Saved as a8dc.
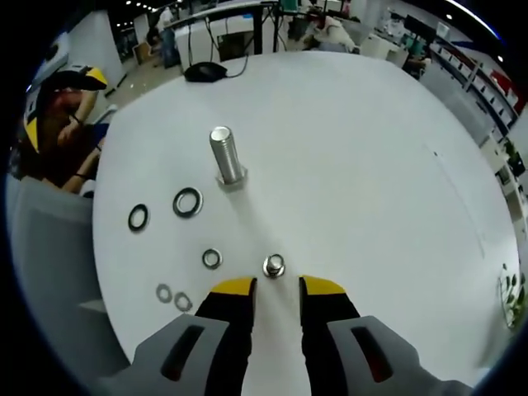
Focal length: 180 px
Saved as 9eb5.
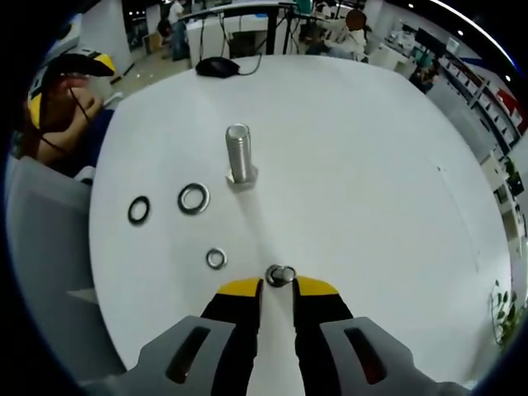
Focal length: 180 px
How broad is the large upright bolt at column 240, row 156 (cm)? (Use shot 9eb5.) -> Around 1.9cm
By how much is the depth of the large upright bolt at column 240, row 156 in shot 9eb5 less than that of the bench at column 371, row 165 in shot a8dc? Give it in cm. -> 5.8cm
